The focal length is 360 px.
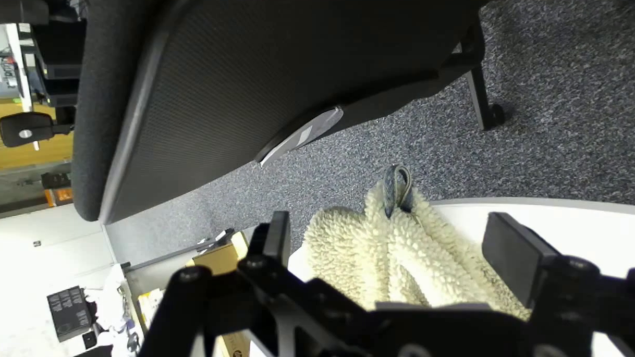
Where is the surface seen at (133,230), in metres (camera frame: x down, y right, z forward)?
(0.687, -2.417, 4.675)

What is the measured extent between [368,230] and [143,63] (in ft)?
0.629

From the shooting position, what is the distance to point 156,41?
16.8 cm

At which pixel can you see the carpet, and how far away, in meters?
[403, 138], 1.221 meters

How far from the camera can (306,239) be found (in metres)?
0.333

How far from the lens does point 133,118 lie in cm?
20.2

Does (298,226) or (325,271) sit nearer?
(325,271)

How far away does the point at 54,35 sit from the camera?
3581 millimetres

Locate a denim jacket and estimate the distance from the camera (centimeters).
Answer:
(345, 243), 30.1 centimeters

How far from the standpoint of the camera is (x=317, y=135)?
0.456m

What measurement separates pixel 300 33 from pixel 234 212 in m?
2.186

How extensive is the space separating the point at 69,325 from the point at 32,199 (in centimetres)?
491.6

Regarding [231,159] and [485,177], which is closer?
[231,159]

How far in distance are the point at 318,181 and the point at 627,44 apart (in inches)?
43.92

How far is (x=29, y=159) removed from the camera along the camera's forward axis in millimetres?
5370

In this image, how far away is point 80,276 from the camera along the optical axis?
534.6 cm

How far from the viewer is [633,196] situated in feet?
2.627

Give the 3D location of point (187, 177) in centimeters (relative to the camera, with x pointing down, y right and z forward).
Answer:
(0.0, -12.6, 34.5)

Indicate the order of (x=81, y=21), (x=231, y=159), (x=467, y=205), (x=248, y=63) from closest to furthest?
(x=248, y=63)
(x=467, y=205)
(x=231, y=159)
(x=81, y=21)
